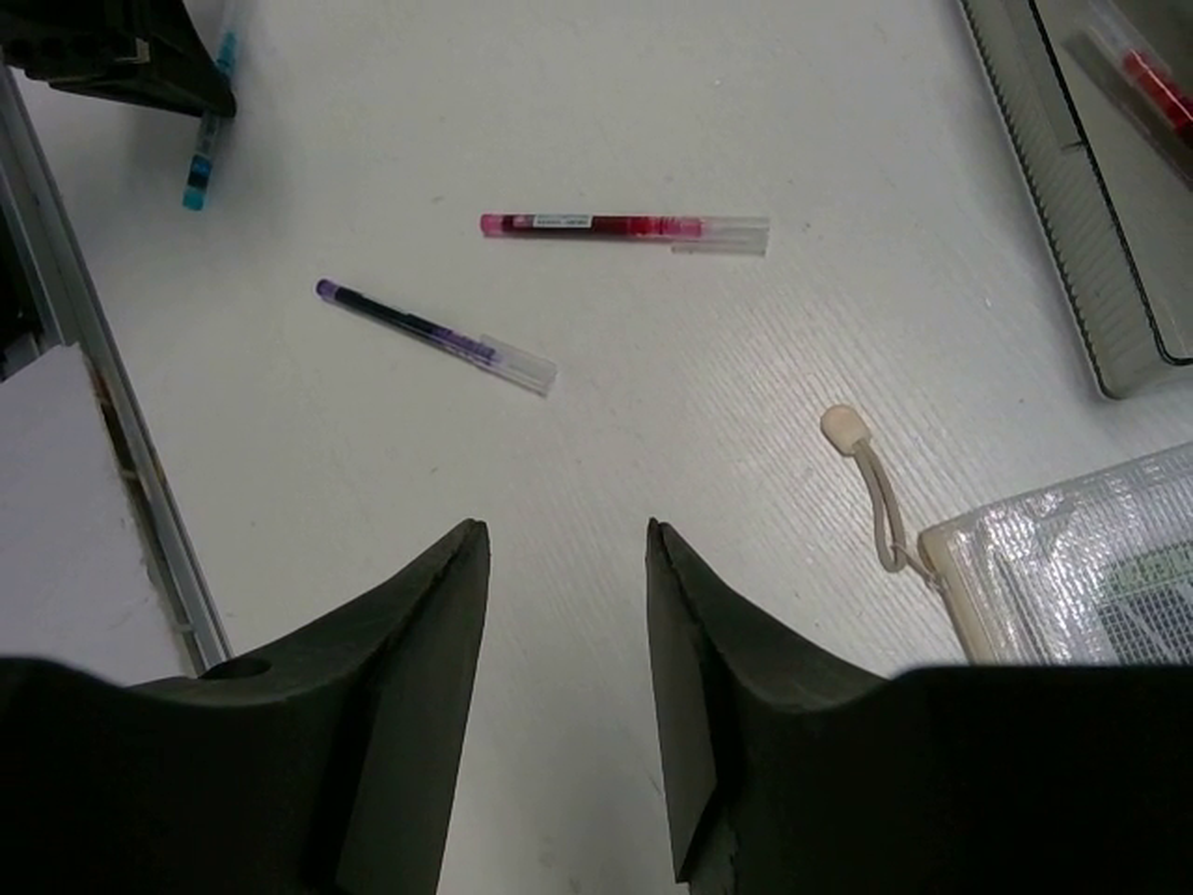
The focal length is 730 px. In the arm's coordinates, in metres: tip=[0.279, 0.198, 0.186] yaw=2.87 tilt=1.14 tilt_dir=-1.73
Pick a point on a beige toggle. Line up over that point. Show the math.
Beige toggle: at (845, 429)
Where the gripper would land: (674, 592)
Offset right in the picture ≈ 0.074 m
Offset up in the picture ≈ 0.066 m
Picture right, in the arm's axes = (cos(yaw), sin(yaw)) = (cos(2.87), sin(2.87)) = (-0.963, 0.268)
Picture up, in the arm's axes = (-sin(yaw), cos(yaw)) = (-0.268, -0.963)
Move = offset right × picture right + offset up × picture up = 0.074 × (-0.963, 0.268) + 0.066 × (-0.268, -0.963) = (-0.089, -0.044) m
Goal = tip + move = (0.279, 0.198) + (-0.089, -0.044) = (0.190, 0.154) m
Distance to move = √((-0.089)² + (-0.044)²) = 0.099 m
Lined up before moving (within 0.02 m)? 0.099 ≥ 0.02, so no
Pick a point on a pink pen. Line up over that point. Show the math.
Pink pen: at (625, 228)
Where the gripper would land: (674, 592)
Offset right in the picture ≈ -0.018 m
Offset up in the picture ≈ 0.169 m
Picture right, in the arm's axes = (cos(yaw), sin(yaw)) = (cos(2.87), sin(2.87)) = (-0.963, 0.268)
Picture up, in the arm's axes = (-sin(yaw), cos(yaw)) = (-0.268, -0.963)
Move = offset right × picture right + offset up × picture up = -0.018 × (-0.963, 0.268) + 0.169 × (-0.268, -0.963) = (-0.028, -0.168) m
Goal = tip + move = (0.279, 0.198) + (-0.028, -0.168) = (0.251, 0.030) m
Distance to move = √((-0.028)² + (-0.168)²) = 0.170 m
Lined up before moving (within 0.02 m)? 0.170 ≥ 0.02, so no
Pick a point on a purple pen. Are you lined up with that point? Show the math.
Purple pen: at (433, 336)
Where the gripper would land: (674, 592)
Offset right in the picture ≈ -0.116 m
Offset up in the picture ≈ 0.125 m
Picture right, in the arm's axes = (cos(yaw), sin(yaw)) = (cos(2.87), sin(2.87)) = (-0.963, 0.268)
Picture up, in the arm's axes = (-sin(yaw), cos(yaw)) = (-0.268, -0.963)
Move = offset right × picture right + offset up × picture up = -0.116 × (-0.963, 0.268) + 0.125 × (-0.268, -0.963) = (0.078, -0.151) m
Goal = tip + move = (0.279, 0.198) + (0.078, -0.151) = (0.357, 0.047) m
Distance to move = √(0.078² + (-0.151)²) = 0.170 m
Lined up (within 0.02 m)? 0.170 ≥ 0.02, so no
